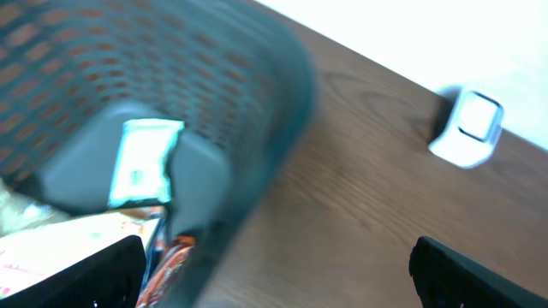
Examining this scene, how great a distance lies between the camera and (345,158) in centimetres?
50.3

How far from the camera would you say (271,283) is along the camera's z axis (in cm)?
41.0

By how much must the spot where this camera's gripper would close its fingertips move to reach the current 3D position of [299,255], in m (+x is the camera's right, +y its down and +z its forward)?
(0.037, 0.123, 0.336)

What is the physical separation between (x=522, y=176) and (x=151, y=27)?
2.341ft

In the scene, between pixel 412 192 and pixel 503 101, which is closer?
pixel 412 192

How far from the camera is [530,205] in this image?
0.542 metres

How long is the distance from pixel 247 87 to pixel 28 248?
29.0 centimetres

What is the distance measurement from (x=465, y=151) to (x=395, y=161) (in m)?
0.121

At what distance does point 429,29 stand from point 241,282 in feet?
1.724

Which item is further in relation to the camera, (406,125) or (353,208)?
(406,125)

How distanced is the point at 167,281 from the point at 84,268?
28.9 centimetres

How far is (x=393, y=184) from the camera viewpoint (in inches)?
19.78

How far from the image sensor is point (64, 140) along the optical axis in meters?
0.377

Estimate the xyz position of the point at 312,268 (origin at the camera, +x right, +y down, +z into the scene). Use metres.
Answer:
(0.056, 0.176, 0.428)

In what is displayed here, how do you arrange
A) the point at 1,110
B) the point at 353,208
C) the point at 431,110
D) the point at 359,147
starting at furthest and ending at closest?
the point at 431,110
the point at 359,147
the point at 353,208
the point at 1,110

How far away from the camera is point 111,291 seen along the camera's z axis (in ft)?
0.272

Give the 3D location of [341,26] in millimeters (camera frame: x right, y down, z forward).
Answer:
(130, -257, 554)

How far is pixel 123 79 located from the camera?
1.253 ft

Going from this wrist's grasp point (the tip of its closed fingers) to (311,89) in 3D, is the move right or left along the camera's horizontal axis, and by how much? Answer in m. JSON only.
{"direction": "right", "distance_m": 0.026}

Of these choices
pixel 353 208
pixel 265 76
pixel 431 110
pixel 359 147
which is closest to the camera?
pixel 265 76

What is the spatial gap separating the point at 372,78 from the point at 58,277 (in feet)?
1.970

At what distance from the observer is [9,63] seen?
27.0cm

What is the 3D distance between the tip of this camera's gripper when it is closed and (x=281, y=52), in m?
0.164

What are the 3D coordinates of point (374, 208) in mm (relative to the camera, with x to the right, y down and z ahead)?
(171, 94, 481)

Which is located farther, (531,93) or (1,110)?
(531,93)

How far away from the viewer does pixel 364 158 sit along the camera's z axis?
51.0cm

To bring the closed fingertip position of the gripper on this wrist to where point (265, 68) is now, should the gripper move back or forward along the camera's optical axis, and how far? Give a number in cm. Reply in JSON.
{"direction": "forward", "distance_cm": 13.3}
